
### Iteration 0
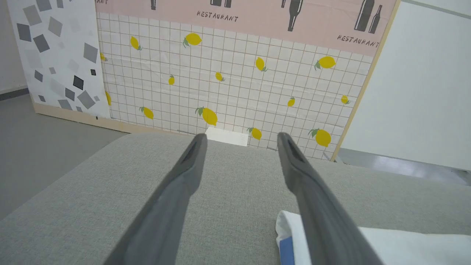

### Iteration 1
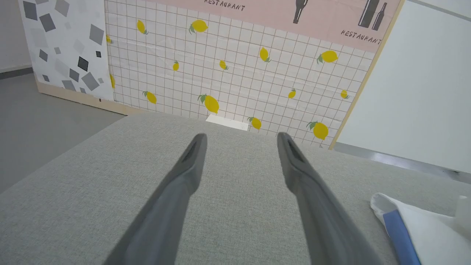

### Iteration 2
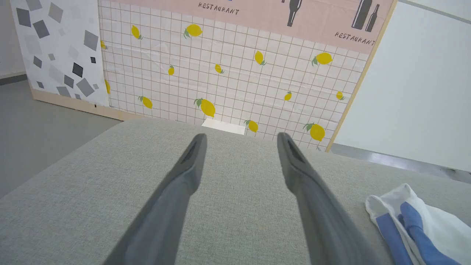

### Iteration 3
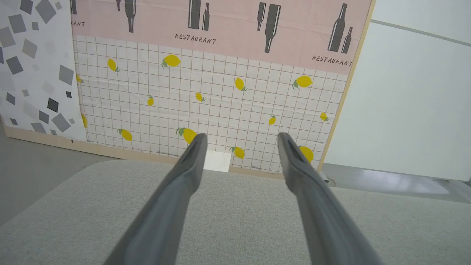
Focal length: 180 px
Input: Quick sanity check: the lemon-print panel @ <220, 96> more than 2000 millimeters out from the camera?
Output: no
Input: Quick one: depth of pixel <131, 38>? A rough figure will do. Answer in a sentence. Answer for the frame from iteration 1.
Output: Relative to the camera, pixel <131, 38> sits at a depth of 883 millimeters.
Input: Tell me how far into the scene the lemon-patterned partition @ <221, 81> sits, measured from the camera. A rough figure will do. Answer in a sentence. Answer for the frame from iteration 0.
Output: The camera is separated from the lemon-patterned partition @ <221, 81> by 871 millimeters.
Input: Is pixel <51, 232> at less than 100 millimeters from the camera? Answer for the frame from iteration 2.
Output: no
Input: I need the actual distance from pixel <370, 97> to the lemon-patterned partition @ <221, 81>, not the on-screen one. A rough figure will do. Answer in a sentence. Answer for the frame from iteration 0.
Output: The distance separating pixel <370, 97> and the lemon-patterned partition @ <221, 81> is roughly 825 millimeters.
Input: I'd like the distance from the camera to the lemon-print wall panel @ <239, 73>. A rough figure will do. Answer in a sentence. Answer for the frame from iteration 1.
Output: The distance from the camera to the lemon-print wall panel @ <239, 73> is 884 millimeters.
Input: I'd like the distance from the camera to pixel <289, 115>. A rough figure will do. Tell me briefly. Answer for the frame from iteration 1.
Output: The distance between the lens and pixel <289, 115> is 940 millimeters.
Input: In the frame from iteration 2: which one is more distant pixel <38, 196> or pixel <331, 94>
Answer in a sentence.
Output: Ranking pixel <38, 196> and pixel <331, 94> by depth, the farther comes out as pixel <331, 94>.
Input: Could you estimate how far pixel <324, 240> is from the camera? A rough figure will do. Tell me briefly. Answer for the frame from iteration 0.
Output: Pixel <324, 240> has a depth from the camera of 70 millimeters.
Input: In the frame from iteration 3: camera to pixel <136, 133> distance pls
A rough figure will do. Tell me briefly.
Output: The image puts pixel <136, 133> at a depth of 951 millimeters.
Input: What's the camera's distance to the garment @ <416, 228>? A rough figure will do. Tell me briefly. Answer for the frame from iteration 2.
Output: The garment @ <416, 228> lies at roughly 207 millimeters from the camera.
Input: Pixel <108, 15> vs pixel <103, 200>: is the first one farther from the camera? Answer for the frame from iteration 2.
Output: yes
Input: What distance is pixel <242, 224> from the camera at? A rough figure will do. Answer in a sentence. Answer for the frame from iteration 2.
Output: Seen from the camera, pixel <242, 224> lies at a depth of 238 millimeters.
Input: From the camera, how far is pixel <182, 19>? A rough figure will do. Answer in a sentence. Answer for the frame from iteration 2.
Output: Seen from the camera, pixel <182, 19> lies at a depth of 801 millimeters.
